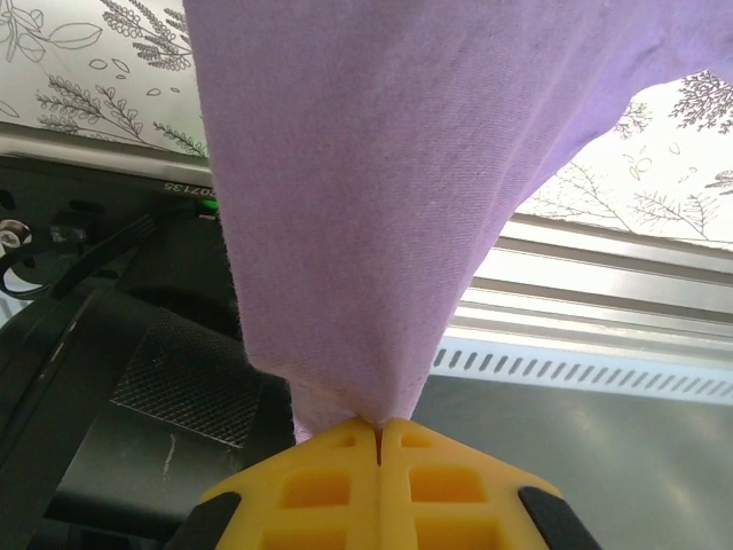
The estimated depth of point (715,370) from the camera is 31.9 cm.
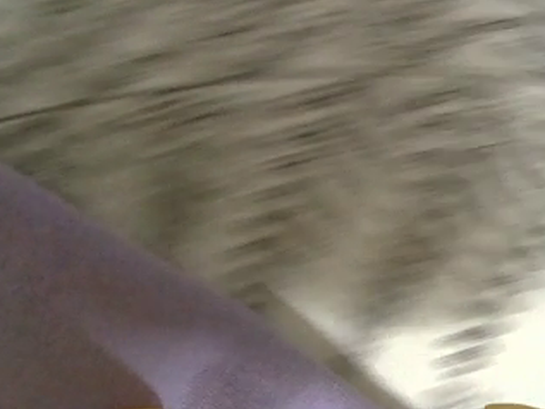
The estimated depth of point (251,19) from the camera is 8.5 cm.
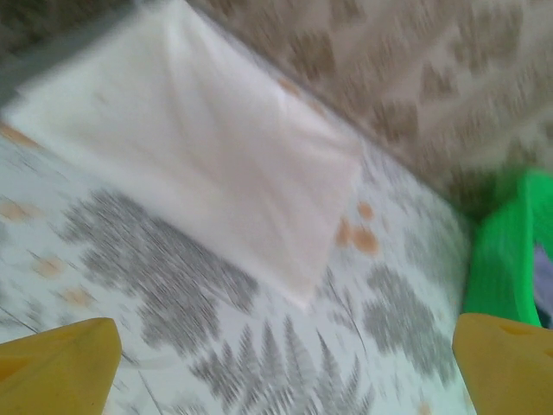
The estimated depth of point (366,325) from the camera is 31.5 cm.
